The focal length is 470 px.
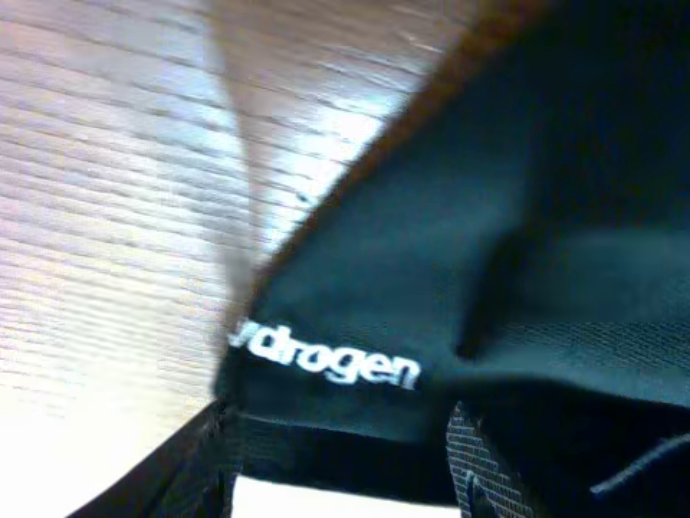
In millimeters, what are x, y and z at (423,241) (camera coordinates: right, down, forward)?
(14, -3, 86)

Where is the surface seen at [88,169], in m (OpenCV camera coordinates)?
(-0.047, -0.016, 0.085)

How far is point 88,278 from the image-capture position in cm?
10.3

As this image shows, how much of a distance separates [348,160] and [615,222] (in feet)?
0.153

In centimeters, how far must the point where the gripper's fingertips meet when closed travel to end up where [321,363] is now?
1.5

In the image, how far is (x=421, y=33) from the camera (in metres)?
0.066

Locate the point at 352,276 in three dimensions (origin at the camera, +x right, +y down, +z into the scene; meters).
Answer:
(0.002, 0.004, 0.092)

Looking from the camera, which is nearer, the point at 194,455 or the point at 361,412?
the point at 194,455

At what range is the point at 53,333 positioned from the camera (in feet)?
0.385

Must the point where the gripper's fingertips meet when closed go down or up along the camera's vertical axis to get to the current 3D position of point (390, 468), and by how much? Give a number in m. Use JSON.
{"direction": "down", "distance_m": 0.020}

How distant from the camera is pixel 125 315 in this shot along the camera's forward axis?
11.1cm

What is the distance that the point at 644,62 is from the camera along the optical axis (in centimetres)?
6.3

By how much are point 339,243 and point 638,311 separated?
0.062 m

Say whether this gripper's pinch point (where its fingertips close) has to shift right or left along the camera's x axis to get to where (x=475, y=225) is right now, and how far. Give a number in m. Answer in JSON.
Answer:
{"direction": "right", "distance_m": 0.024}

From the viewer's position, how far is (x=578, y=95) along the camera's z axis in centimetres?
6.7

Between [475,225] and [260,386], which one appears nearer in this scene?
[475,225]

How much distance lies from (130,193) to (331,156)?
3.9 centimetres

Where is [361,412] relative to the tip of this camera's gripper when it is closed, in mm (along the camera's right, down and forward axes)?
(5, 3, 18)

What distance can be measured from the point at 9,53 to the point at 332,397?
9.0cm

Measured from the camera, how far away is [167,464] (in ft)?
0.219

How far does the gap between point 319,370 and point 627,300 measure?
0.214 ft

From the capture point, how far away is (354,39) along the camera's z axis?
0.221ft

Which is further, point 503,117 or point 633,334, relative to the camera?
point 633,334

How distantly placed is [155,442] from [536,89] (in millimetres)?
148

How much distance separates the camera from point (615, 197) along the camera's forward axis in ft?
0.249
